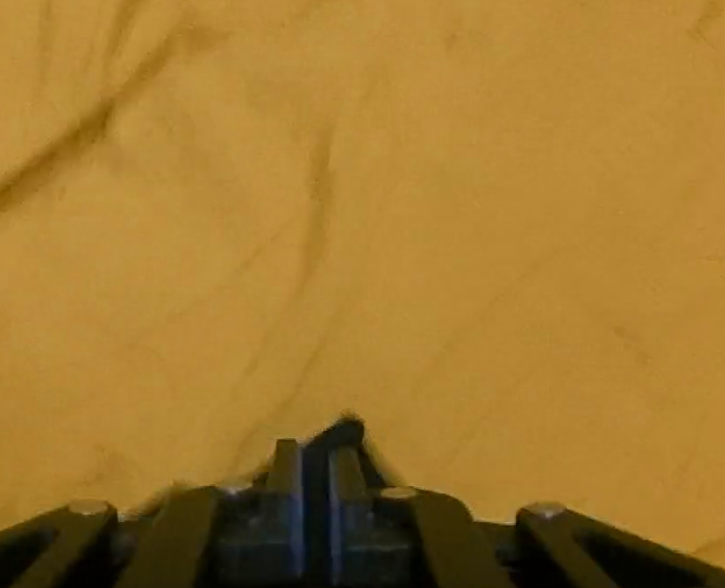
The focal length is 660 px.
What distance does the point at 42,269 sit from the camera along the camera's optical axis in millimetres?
187

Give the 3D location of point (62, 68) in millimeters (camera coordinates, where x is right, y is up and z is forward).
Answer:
(-111, 86, 224)

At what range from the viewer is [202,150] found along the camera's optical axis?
206 mm

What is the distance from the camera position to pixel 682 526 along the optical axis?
0.15 metres

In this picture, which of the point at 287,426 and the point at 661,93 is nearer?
the point at 287,426

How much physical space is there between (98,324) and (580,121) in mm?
166

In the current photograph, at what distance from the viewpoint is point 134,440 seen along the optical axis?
163 millimetres

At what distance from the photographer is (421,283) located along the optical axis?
0.18 meters

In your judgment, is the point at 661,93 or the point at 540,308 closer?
the point at 540,308

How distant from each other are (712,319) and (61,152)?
21.4cm

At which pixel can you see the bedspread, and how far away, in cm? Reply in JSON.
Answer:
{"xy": [324, 103], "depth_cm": 21.4}

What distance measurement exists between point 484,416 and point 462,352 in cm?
1.8

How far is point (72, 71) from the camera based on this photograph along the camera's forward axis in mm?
223

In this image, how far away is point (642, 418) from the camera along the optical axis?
0.549 feet

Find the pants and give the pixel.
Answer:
(345, 432)

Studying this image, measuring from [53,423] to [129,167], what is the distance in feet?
0.28

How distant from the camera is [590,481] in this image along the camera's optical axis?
0.16m

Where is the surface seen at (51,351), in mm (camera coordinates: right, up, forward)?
(-87, -16, 175)
